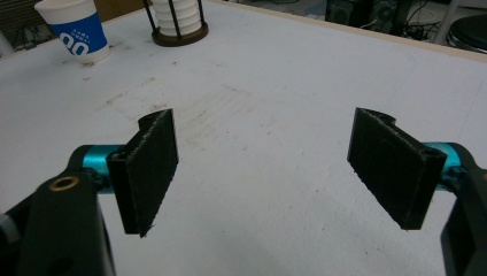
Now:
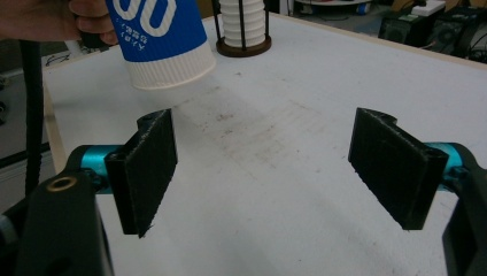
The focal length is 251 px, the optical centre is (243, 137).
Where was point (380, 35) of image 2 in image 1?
[327, 15]
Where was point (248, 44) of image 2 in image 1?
[183, 32]
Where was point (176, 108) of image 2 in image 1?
[109, 103]
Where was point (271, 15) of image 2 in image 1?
[207, 1]
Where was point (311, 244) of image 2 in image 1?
[234, 215]
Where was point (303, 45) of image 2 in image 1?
[240, 29]
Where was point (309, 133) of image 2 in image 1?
[239, 114]
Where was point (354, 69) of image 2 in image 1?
[285, 49]
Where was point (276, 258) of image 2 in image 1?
[201, 232]
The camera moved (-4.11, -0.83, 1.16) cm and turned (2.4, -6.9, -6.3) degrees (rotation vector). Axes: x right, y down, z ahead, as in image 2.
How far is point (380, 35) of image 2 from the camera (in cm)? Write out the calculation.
In image 1: (327, 15)
Lens distortion: small
Corrected for the turn = (327, 15) rotated by (-2.4, 6.9, 6.3) degrees = (373, 34)
Disparity in x = 373 − 380 = -7 px, too small to triangulate
Depth by eye ≈ 144.3 cm
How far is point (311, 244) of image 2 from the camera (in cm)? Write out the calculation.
In image 1: (234, 215)
Lens distortion: small
Corrected for the turn = (234, 215) rotated by (-2.4, 6.9, 6.3) degrees = (255, 227)
Disparity in x = 255 − 311 = -56 px
Pixels from centre = 255 − 243 = 12 px
Depth = (focal length × move right − pixels from centre × move ahead) / disparity = (251 × (-4.11) − 12 × 1.16) / (-56) = (-1031.61 − 13.92) / (-56) = -1045.53 / (-56) = 18.7 cm
